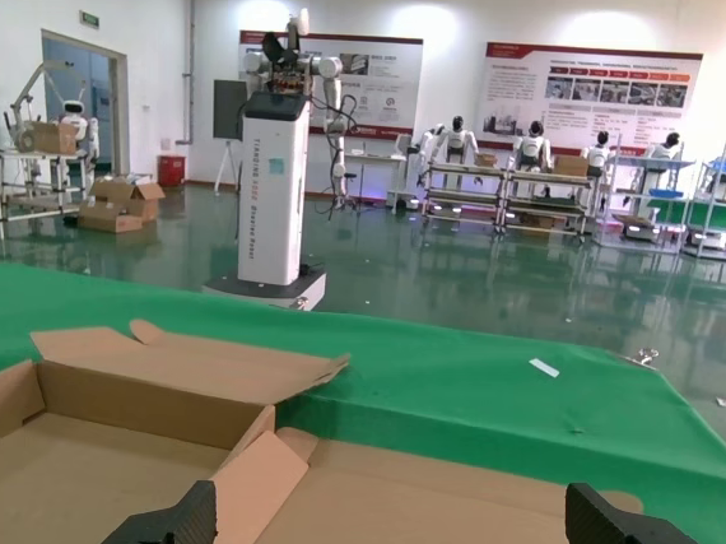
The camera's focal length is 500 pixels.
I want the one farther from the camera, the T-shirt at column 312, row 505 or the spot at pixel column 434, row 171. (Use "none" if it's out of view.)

none

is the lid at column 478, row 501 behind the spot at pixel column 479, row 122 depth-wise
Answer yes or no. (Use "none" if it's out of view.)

No.

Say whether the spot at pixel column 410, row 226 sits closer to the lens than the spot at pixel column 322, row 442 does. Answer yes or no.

No.

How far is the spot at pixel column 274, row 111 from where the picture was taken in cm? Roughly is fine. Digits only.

244

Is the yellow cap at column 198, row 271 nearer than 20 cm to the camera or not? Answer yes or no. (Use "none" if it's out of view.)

none

